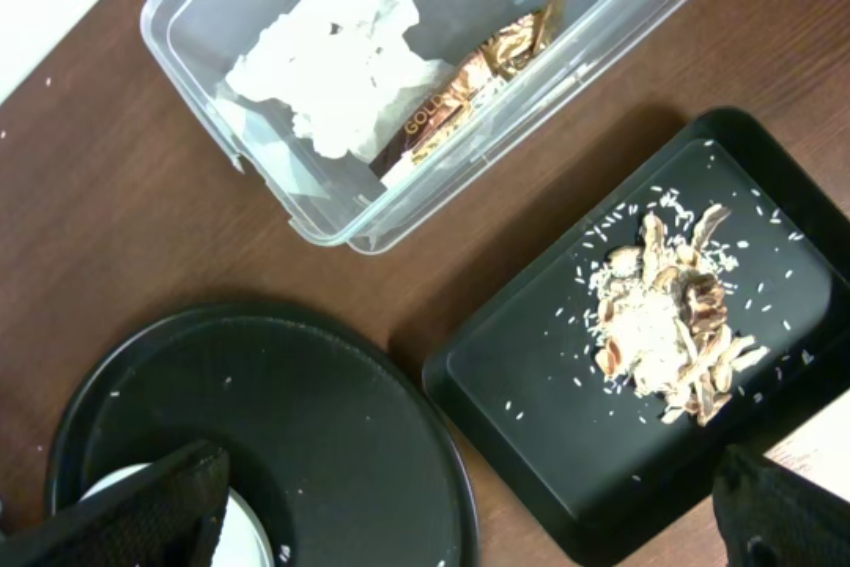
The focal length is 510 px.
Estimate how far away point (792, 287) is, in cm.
34.4
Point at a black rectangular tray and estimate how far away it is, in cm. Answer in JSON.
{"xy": [606, 471], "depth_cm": 36.8}
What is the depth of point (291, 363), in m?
0.40
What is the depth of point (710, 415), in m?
0.35
